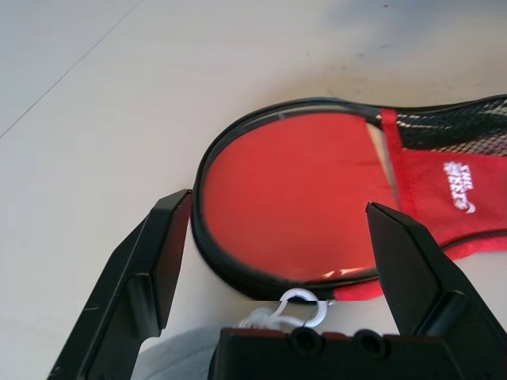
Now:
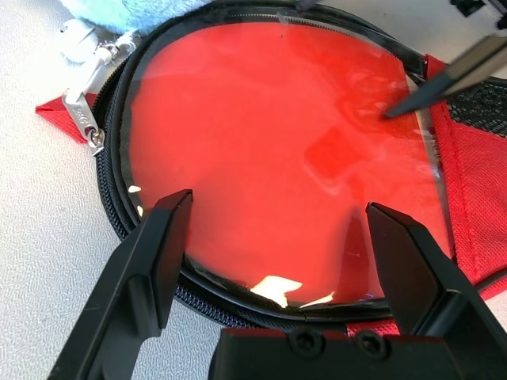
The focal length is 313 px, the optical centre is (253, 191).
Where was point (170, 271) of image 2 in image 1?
on the gripper
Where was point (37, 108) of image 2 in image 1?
hidden
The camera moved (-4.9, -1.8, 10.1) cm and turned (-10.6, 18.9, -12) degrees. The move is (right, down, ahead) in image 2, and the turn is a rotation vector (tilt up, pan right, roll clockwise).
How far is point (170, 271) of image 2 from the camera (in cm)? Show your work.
In image 1: it moves with the camera, so can't triangulate
Depth by eye ≈ 9.4 cm
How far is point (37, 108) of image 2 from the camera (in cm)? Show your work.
In image 1: hidden, so can't triangulate
Depth by eye ≈ 16.4 cm
